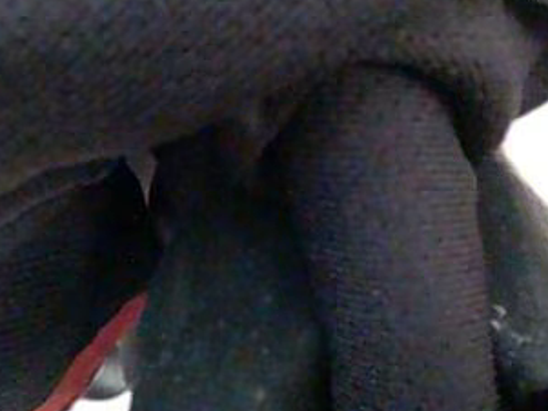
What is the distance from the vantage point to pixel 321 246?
56 millimetres

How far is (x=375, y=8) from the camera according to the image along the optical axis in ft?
0.167

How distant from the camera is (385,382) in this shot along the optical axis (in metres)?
0.053

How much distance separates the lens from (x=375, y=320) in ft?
0.175

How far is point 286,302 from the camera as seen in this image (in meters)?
0.057

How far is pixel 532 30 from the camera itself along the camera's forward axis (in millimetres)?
59

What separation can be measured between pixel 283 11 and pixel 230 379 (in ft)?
0.088

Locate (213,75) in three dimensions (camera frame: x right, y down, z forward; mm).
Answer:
(-4, -9, 52)

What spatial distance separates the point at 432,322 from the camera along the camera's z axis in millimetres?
53

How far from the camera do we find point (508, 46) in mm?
57

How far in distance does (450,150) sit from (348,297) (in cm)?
1.4

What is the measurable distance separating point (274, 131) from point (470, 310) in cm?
2.0

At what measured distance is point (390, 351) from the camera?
0.053m

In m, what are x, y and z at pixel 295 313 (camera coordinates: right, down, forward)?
(0.002, 0.008, 0.056)

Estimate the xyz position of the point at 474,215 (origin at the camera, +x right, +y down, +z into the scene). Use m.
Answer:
(0.016, 0.001, 0.057)
